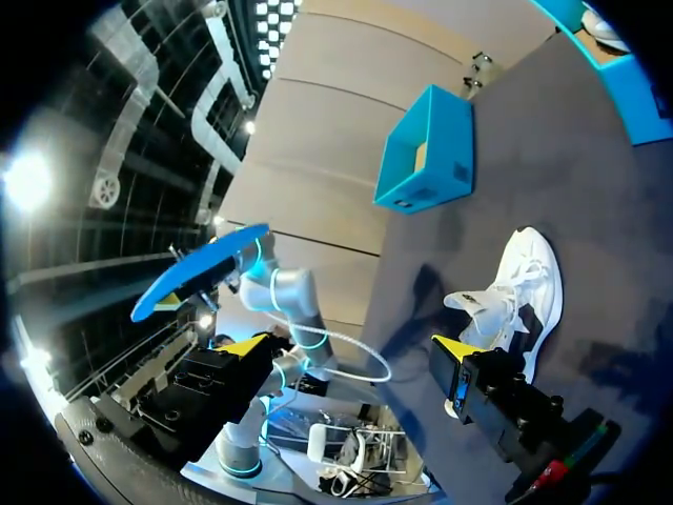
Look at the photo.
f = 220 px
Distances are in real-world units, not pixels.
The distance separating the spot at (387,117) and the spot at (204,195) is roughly 5.3 m.
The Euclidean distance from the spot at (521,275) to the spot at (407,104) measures 2.1 m.
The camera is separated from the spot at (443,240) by 0.6 m.
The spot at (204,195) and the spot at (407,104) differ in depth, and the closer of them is the spot at (407,104).
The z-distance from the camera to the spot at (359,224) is 1.9 m.
